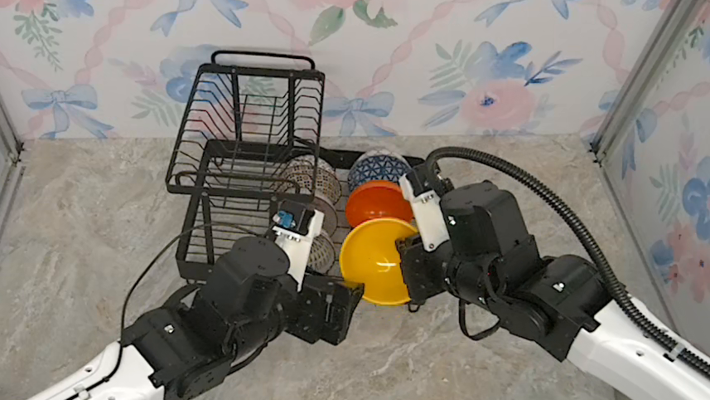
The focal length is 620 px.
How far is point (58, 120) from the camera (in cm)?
122.8
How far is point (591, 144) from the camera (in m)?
1.261
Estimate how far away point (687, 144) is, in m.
1.030
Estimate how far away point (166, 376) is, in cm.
51.7
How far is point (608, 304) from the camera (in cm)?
51.6
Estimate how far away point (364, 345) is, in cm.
96.0
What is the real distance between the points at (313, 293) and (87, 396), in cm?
25.5
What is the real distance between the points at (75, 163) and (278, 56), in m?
0.475
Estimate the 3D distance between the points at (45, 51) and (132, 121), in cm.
20.7
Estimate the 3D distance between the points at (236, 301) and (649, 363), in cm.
33.3
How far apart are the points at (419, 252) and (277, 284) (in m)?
0.200
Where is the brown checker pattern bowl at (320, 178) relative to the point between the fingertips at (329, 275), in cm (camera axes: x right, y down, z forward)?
1.6, -13.5, 35.7
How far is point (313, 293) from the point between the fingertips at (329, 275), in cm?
11.1
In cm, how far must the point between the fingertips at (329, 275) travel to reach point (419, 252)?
12.2
